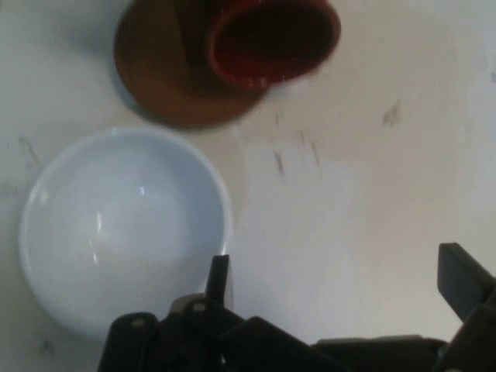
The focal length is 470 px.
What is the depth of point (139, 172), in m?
0.374
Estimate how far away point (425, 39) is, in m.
0.454
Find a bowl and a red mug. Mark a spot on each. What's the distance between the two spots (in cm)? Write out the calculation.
Bowl: pixel (117, 224), depth: about 37.5 cm
Red mug: pixel (271, 38), depth: about 38.8 cm
Offset across the image: about 19.6 cm
Depth offset = 38.8 - 37.5 = 1.3 cm
Distance = sqrt(offset across the image^2 + depth offset^2) = sqrt(19.6^2 + 1.3^2) = 19.6 cm
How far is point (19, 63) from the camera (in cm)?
42.6
